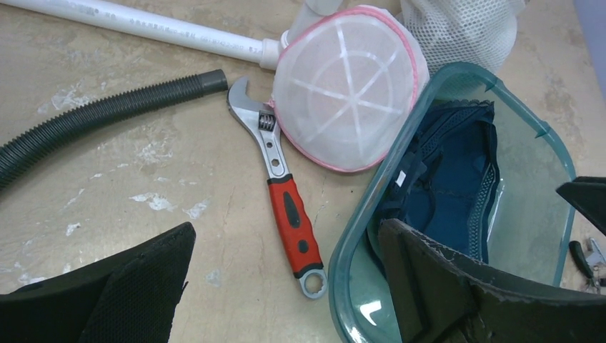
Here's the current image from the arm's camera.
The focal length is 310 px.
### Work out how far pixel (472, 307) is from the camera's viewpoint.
3.0 inches.

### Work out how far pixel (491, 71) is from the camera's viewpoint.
15.4 inches.

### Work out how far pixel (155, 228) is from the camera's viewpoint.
11.6 inches.

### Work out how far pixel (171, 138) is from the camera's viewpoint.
12.5 inches.

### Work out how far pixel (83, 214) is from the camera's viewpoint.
10.9 inches.

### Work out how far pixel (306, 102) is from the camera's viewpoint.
12.0 inches.

